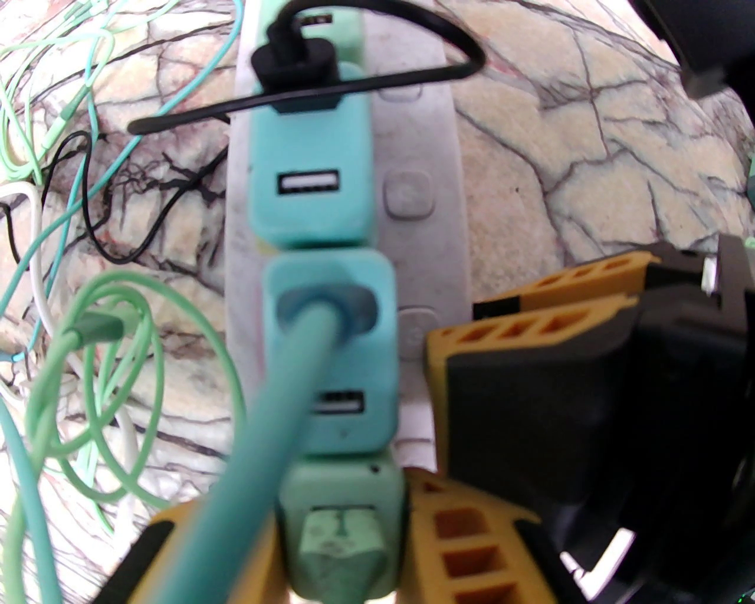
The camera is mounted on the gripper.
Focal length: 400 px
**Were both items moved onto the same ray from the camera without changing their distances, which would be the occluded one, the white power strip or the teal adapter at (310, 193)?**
The white power strip.

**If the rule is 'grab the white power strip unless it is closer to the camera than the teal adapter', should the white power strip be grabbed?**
Yes.

